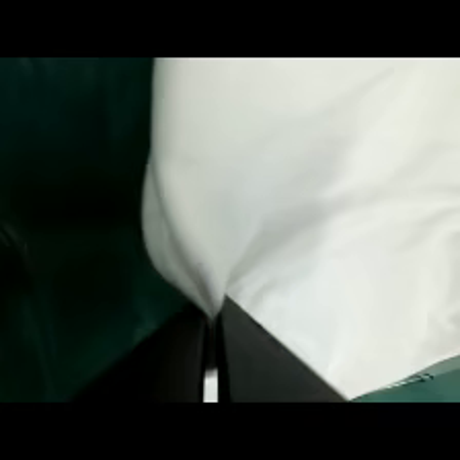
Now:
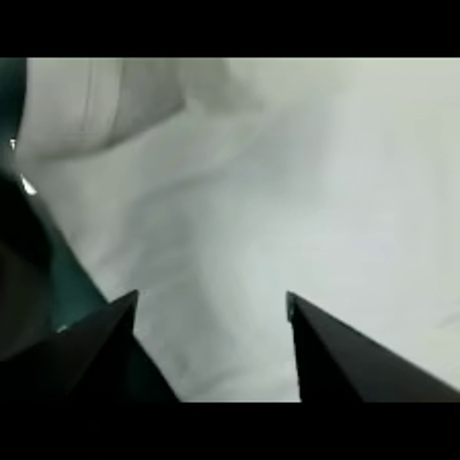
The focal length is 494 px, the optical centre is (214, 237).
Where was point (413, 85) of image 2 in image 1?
out of view
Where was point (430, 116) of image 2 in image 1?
out of view
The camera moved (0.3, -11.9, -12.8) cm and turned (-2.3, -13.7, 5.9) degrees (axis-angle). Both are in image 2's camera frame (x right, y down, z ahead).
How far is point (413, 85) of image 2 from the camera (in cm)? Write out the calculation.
Same point in image 1: out of view, so can't triangulate
Depth by eye ≈ 26.4 cm
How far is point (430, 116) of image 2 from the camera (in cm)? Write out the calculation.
Same point in image 1: out of view, so can't triangulate
Depth by eye ≈ 27.5 cm
